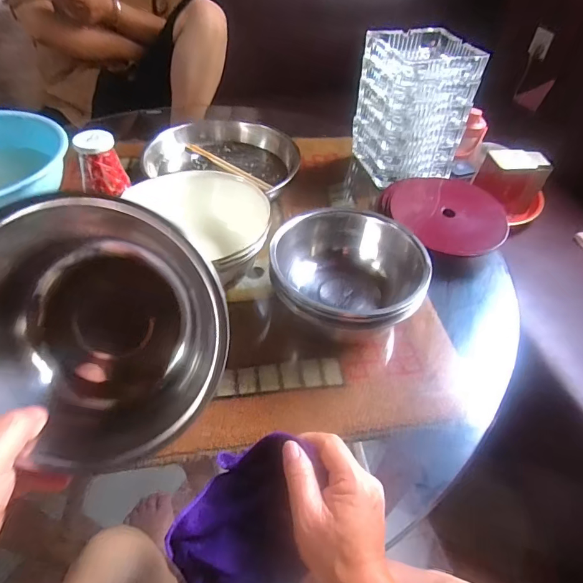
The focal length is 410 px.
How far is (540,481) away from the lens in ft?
2.760

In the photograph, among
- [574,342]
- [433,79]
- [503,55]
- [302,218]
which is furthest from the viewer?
[503,55]

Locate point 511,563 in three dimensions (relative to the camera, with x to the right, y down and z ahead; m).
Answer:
(0.473, 0.584, 0.890)

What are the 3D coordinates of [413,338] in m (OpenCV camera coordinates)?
(0.162, 0.062, 0.551)

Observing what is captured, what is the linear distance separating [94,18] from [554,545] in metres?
1.544

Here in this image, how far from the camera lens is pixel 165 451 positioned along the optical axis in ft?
1.428

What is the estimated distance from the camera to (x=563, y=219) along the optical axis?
1.067 metres

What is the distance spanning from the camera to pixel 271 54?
4.422 ft

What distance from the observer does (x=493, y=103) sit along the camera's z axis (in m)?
1.697

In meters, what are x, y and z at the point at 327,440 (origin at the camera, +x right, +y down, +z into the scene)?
(0.032, 0.130, 0.361)

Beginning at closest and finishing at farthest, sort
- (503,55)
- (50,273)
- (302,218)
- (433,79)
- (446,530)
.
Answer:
(50,273) → (302,218) → (433,79) → (446,530) → (503,55)

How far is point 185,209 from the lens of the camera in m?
0.613

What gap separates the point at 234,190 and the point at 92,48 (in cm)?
81.2

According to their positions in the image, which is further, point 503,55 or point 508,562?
point 503,55

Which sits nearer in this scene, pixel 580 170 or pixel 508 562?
pixel 508 562

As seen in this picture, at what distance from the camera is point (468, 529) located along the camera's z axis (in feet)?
3.131

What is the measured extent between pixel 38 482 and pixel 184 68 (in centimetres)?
101.2

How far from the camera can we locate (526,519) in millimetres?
861

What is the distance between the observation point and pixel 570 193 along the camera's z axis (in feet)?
3.452

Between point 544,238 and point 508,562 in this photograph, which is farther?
point 544,238

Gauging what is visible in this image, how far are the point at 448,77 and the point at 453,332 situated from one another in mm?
398

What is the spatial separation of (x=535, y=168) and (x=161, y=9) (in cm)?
103.8
